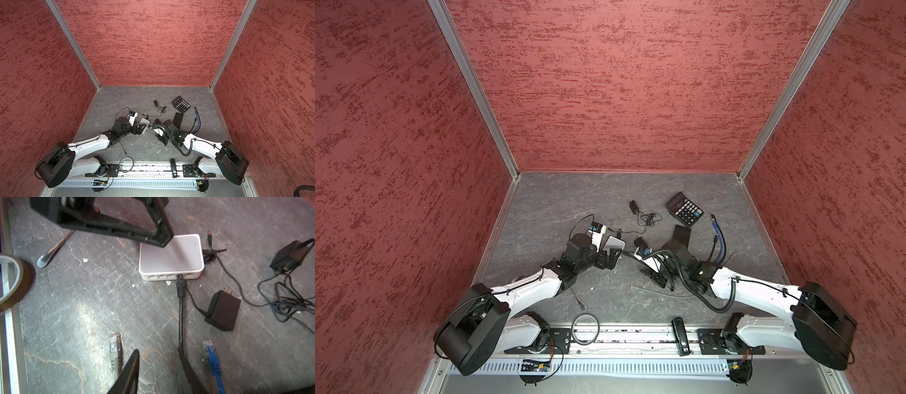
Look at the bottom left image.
**Within 1 in, is the end effector aimed at the grey connector at x=114, y=351?**
No

**Along the gripper's pointing direction, how far is the fingertip plane from the grey connector at x=114, y=351, in inches? Leave out the unit.**
1.6

